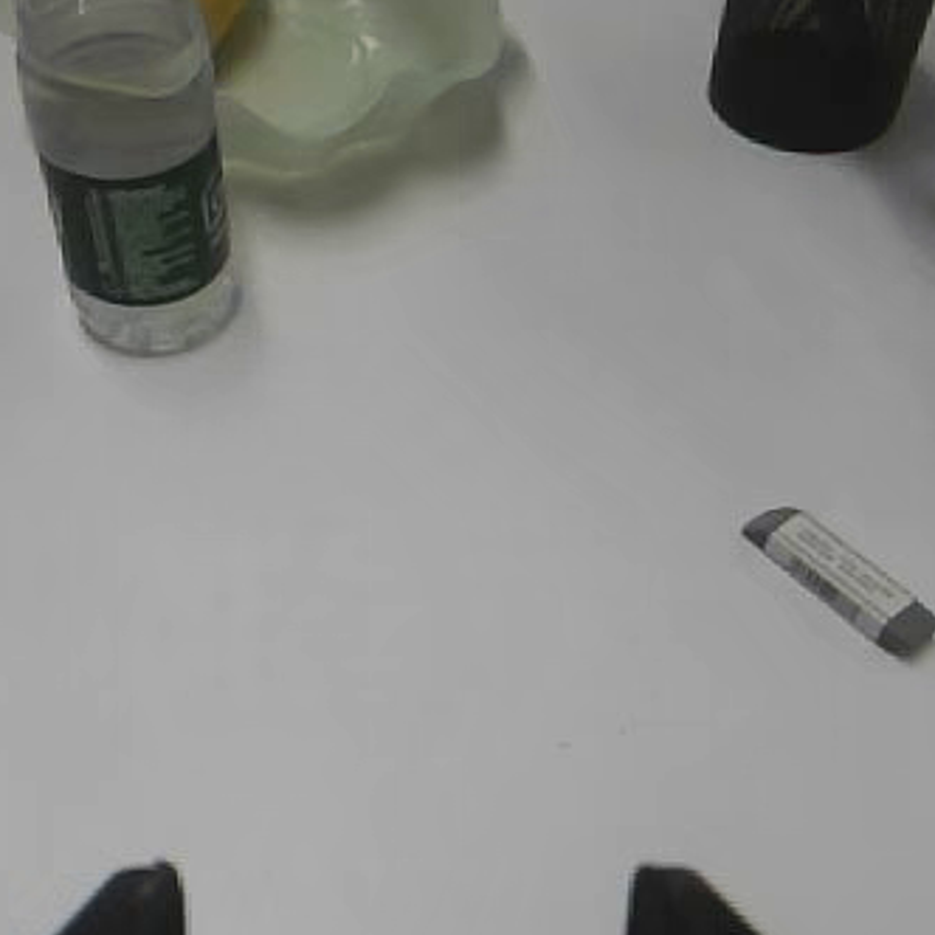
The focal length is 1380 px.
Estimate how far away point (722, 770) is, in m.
0.391
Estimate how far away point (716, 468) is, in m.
0.459
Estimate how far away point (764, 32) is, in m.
0.536
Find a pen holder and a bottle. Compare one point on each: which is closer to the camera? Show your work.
Pen holder: at (815, 52), depth ≈ 53.0 cm
Bottle: at (116, 60), depth ≈ 41.1 cm
Compare the depths: 41.1 < 53.0
Closer: bottle
